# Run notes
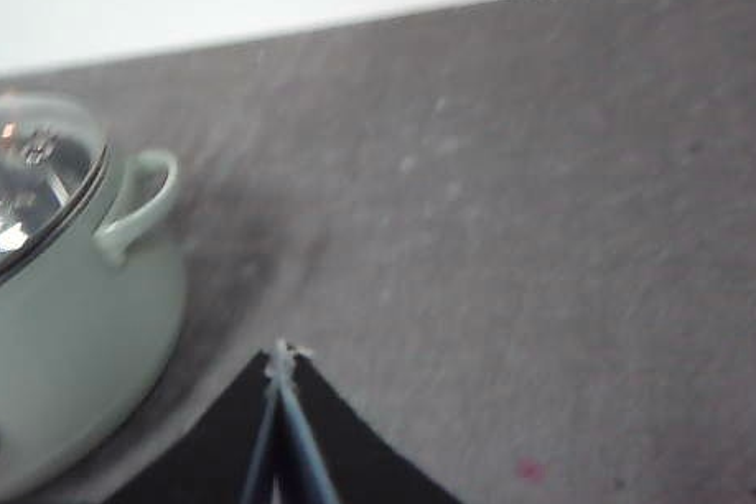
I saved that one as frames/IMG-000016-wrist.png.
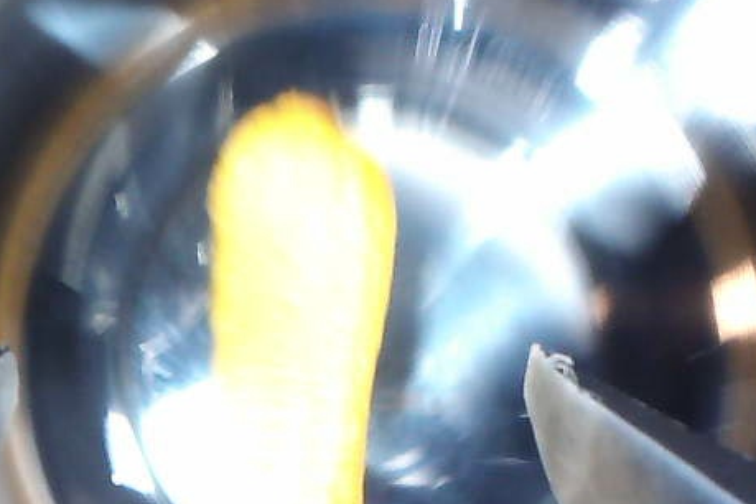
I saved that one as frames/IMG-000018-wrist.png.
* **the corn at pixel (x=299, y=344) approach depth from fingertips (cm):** 3.3
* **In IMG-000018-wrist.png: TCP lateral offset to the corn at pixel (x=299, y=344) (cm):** 0.3 to the right
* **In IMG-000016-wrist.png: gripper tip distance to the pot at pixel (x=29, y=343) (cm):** 24.7
